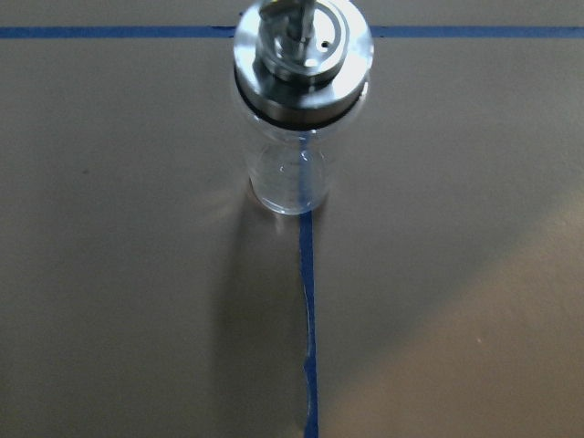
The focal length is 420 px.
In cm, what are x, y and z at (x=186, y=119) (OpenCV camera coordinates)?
(-8.1, -7.4, 32.0)

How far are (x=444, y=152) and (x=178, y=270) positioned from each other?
0.22m

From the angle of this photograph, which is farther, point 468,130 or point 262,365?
point 468,130

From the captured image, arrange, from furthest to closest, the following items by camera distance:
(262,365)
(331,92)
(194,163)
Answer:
(194,163)
(262,365)
(331,92)

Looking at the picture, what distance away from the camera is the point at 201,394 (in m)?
0.29

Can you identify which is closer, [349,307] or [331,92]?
[331,92]

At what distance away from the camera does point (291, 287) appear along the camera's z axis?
30.3 cm

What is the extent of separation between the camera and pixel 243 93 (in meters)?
0.16

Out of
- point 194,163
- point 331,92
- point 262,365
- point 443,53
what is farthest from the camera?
point 443,53

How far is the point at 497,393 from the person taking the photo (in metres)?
0.30

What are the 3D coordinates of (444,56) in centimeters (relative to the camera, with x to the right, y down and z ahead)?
(12.2, -13.0, 33.9)

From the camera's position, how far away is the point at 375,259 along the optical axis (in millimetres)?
310

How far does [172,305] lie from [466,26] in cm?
31.9

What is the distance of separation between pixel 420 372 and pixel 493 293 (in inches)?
3.14

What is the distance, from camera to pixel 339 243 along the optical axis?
310mm

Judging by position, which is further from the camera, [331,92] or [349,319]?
[349,319]

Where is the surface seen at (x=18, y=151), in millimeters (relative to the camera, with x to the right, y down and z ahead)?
(-202, -49, 310)

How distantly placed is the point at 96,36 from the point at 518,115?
337 mm

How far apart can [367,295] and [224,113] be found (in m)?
0.17

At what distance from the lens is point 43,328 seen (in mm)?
291

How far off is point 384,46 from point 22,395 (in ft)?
1.20

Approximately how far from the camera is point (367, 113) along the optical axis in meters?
0.33

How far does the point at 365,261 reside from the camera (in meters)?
0.31
